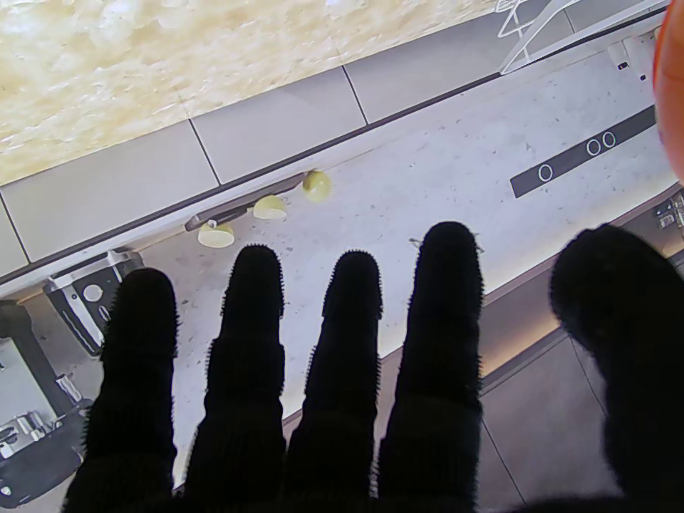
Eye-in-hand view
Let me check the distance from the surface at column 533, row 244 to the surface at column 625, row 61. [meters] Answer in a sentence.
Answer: Measured point to point, the surface at column 533, row 244 and the surface at column 625, row 61 are 0.427 m apart.
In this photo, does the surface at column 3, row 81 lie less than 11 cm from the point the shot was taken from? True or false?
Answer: false
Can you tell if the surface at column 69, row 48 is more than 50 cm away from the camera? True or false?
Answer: false
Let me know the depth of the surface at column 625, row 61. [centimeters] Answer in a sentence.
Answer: The surface at column 625, row 61 lies at roughly 78.0 cm from the camera.
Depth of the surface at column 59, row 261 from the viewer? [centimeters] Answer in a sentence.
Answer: From the viewpoint of this photo, the surface at column 59, row 261 is 42.1 cm away.
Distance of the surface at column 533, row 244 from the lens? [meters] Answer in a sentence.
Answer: The estimated depth of the surface at column 533, row 244 from the camera is 0.704 m.
